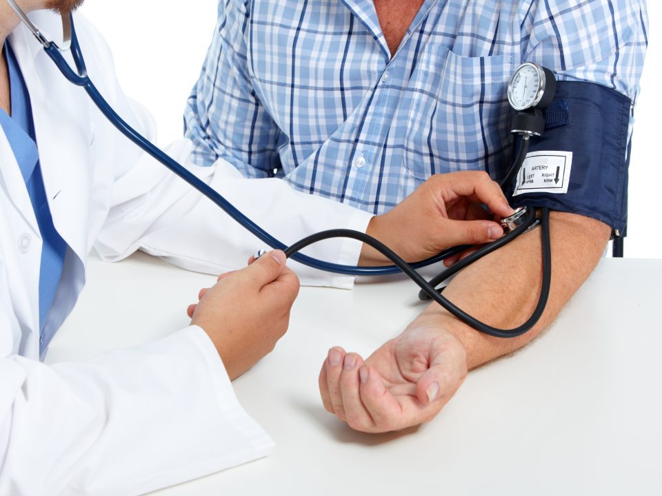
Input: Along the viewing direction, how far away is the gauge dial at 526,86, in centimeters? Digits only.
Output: 122.0
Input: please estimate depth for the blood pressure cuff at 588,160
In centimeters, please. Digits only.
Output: 121.0
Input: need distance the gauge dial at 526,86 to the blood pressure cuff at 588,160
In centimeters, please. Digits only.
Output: 10.5
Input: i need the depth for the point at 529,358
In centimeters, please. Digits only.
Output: 108.5
